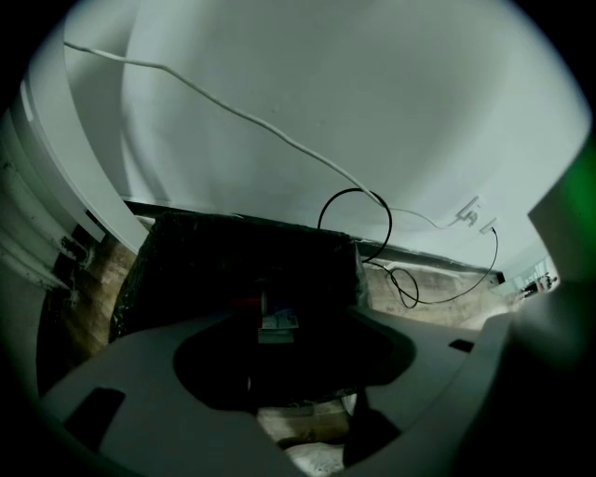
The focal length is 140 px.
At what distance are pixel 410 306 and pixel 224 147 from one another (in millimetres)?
805

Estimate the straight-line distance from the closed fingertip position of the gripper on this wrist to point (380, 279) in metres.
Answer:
0.52

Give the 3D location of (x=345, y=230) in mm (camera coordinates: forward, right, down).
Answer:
(423, 141, -25)

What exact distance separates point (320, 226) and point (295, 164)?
0.665ft

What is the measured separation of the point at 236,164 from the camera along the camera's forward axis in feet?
0.84

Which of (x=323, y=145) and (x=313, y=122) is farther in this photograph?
(x=323, y=145)

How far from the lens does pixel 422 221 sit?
1.182 feet

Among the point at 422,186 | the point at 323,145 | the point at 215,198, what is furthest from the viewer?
the point at 215,198

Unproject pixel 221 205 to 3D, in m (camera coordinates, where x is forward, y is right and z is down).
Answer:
(0.355, -0.220, -0.093)

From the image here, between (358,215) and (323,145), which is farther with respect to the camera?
(358,215)

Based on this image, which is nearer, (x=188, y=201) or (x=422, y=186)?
(x=422, y=186)

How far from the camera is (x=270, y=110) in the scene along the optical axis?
0.17 meters

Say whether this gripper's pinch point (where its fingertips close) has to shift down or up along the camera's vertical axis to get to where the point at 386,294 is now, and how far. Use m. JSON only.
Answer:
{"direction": "down", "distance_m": 0.168}

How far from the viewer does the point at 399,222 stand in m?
0.37

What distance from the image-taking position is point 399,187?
0.28 m

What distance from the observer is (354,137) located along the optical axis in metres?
0.20

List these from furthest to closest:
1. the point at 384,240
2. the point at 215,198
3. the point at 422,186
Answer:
the point at 384,240 → the point at 215,198 → the point at 422,186

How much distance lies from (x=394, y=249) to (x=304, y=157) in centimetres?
47.0

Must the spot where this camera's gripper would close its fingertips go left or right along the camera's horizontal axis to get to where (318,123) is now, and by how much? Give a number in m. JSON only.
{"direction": "right", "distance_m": 0.022}

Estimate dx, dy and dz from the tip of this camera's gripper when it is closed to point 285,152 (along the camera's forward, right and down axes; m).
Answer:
(0.128, -0.036, -0.215)

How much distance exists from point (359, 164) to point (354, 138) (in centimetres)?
5.5

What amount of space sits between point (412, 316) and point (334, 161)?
2.126 feet

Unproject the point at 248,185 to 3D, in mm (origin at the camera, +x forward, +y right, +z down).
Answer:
(302, -121, -122)

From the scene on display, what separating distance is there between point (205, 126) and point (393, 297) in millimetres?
761

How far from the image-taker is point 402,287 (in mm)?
517

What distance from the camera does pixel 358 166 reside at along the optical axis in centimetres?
25.0

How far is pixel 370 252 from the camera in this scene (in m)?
0.49
